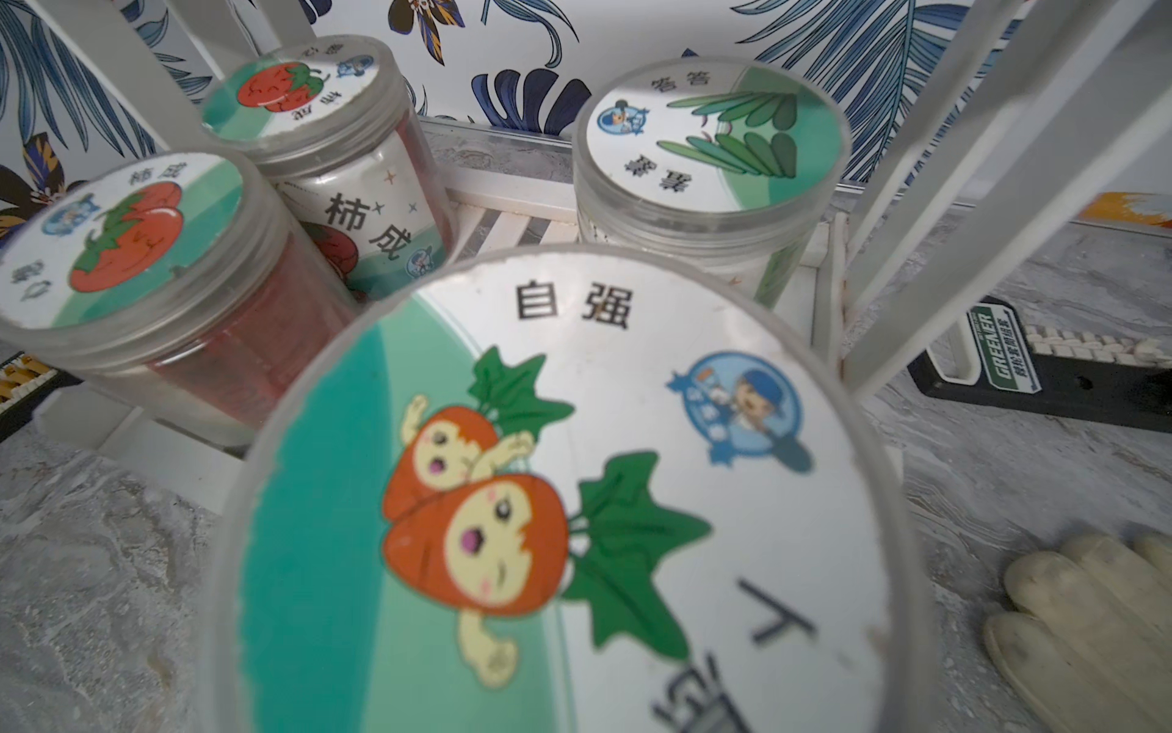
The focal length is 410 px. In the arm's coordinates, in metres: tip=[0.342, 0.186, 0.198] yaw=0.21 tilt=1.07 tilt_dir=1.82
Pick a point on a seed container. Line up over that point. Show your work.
Seed container: pixel (571, 507)
Spot straight below the gripper: (570, 592)
Offset right in the image ≈ 0.003 m
Offset up in the image ≈ 0.006 m
Image right, in the arm's axes = (cos(yaw), sin(yaw)) = (cos(0.21), sin(0.21)) = (0.978, 0.208)
Image up, in the arm's axes = (-sin(yaw), cos(yaw)) = (-0.208, 0.978)
Move = offset right · image right + offset up · image up = 0.003 · (0.978, 0.208) + 0.006 · (-0.208, 0.978) = (0.002, 0.006) m
New position = tip + move = (0.342, 0.186) + (0.002, 0.006) = (0.344, 0.192) m
Length of the move = √(0.002² + 0.006²) = 0.006 m
Lined up to begin with (within 0.02 m)? 0.006 < 0.02, so yes
